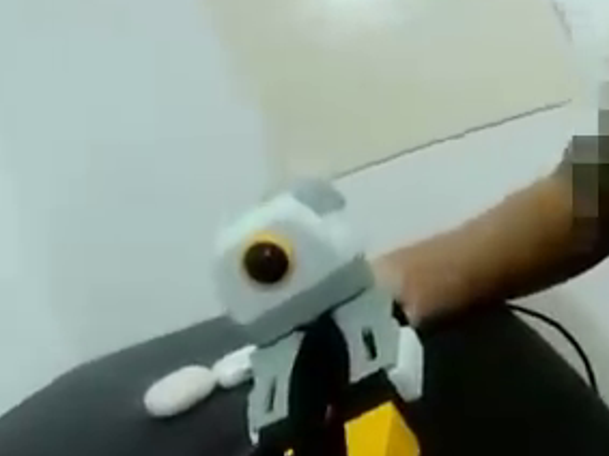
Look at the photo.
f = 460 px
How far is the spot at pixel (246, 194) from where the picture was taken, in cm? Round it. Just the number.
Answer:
75
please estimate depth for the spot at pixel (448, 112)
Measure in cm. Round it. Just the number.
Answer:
70
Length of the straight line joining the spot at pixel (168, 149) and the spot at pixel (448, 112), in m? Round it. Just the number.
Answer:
0.47
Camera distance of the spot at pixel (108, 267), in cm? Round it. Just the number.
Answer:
79
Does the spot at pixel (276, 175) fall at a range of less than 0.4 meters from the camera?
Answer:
no
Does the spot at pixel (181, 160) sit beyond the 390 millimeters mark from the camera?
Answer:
yes
